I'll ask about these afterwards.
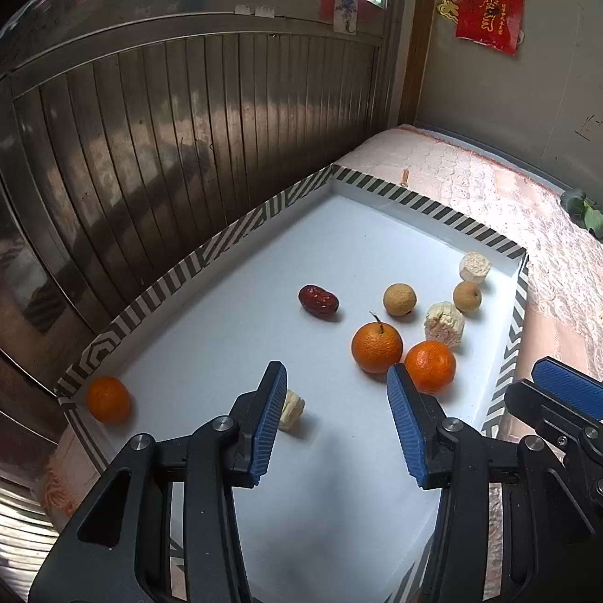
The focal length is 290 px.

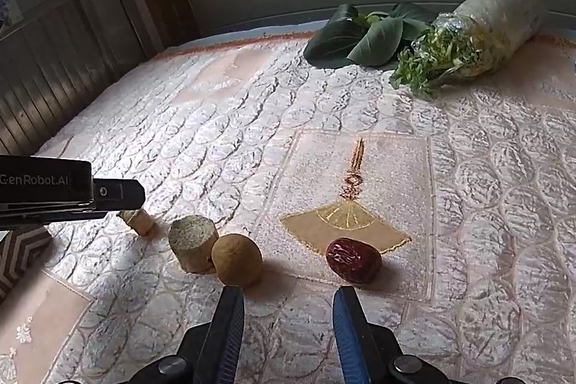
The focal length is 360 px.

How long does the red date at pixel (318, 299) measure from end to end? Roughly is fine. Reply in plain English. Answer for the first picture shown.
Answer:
It comes to about 29 mm.
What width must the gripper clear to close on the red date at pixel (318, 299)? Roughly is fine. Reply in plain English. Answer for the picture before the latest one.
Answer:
Looks like 20 mm.
